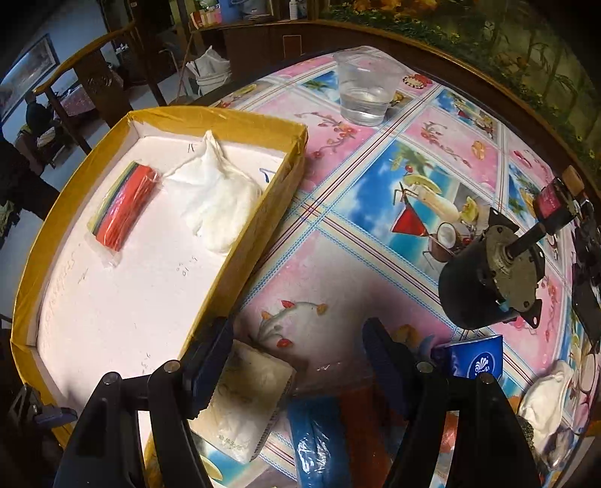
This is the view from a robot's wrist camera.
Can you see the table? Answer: yes
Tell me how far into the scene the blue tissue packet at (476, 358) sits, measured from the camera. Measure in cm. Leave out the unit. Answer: 10.0
